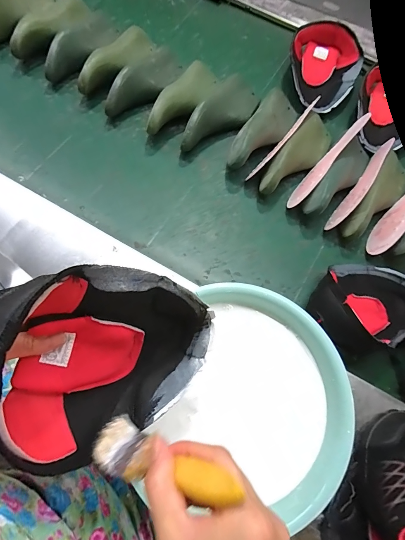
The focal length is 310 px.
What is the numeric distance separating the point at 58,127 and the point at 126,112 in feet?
0.529

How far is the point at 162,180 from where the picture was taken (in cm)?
67.4

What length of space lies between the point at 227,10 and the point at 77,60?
45.5 cm

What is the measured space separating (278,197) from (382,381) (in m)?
0.416

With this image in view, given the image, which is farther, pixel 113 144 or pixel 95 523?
pixel 113 144

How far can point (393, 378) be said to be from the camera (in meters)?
0.565

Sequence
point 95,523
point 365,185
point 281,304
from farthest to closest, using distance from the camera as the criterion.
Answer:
point 365,185
point 281,304
point 95,523

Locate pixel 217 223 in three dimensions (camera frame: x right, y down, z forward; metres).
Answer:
(0.033, -0.097, 0.653)

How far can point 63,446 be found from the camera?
262 mm

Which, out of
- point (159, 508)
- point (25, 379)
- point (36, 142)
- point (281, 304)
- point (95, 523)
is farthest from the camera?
point (36, 142)

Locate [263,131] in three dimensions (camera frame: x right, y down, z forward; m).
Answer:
(0.131, -0.299, 0.670)

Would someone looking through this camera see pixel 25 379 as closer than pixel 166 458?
No

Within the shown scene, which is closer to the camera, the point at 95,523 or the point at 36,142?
the point at 95,523

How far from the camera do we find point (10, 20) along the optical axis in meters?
0.771

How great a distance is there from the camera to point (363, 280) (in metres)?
0.599

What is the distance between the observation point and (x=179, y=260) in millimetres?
619

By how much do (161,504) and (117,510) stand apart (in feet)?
0.876

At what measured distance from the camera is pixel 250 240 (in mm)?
643

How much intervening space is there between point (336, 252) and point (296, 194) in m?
0.148

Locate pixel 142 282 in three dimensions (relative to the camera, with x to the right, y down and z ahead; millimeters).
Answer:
(-52, 11, 269)

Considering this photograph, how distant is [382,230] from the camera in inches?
25.39

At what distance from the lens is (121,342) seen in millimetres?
304

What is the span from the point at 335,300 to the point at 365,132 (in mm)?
463
